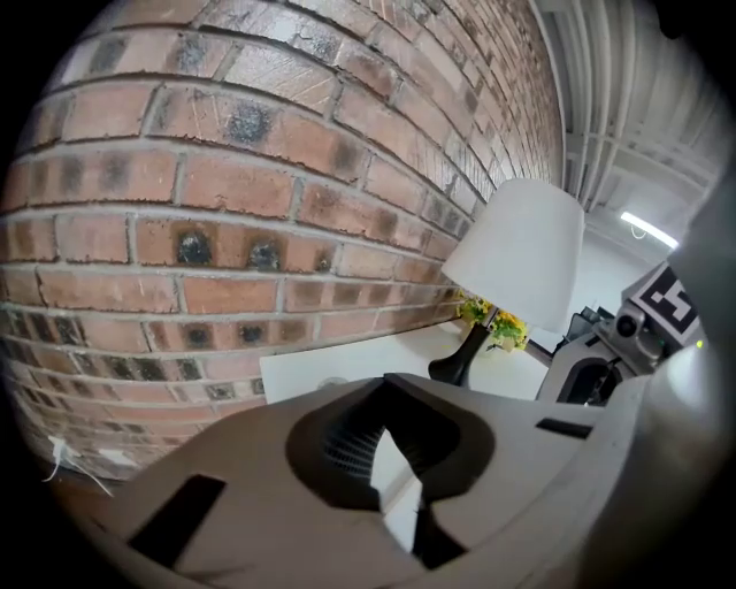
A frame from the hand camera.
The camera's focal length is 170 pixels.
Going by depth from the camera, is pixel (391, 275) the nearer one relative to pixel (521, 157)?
yep
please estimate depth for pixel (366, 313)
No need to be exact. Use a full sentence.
The camera is separated from pixel (366, 313) by 32cm.
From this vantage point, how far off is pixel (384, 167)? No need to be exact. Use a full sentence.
The camera depth at pixel (384, 167) is 20cm.
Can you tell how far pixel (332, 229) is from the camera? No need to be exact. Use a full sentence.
Pixel (332, 229) lies at roughly 21cm from the camera.
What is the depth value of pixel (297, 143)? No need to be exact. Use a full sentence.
Looking through the camera, pixel (297, 143) is about 13cm away.
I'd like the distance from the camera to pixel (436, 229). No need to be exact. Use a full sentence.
Relative to the camera, pixel (436, 229) sits at a depth of 32cm.
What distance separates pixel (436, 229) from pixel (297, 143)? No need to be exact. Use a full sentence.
Measured point to point, pixel (436, 229) and pixel (297, 143) are 27cm apart.
